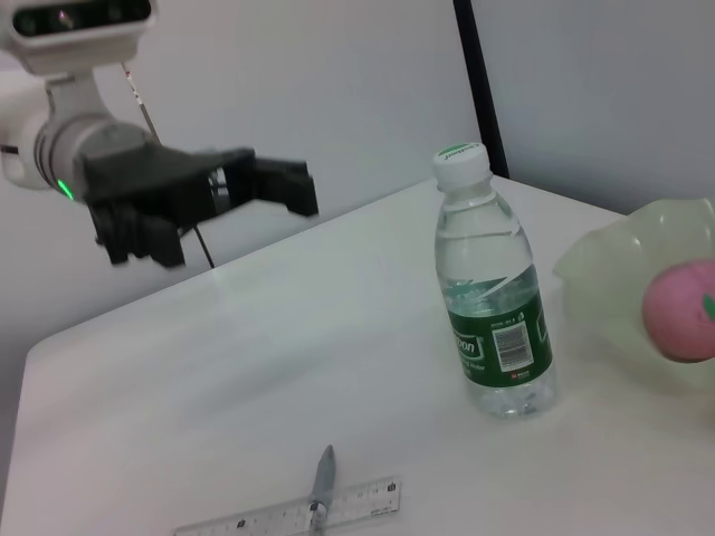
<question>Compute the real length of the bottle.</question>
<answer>Around 6.9 in long.</answer>
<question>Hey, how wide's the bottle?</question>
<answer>roughly 2.3 in</answer>
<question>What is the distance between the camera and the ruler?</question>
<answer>It's roughly 16.4 in from the lens.</answer>
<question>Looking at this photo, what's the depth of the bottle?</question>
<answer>Looks like 15.8 in.</answer>
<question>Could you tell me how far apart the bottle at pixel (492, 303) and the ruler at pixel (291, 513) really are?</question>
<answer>The distance is about 7.0 in.</answer>
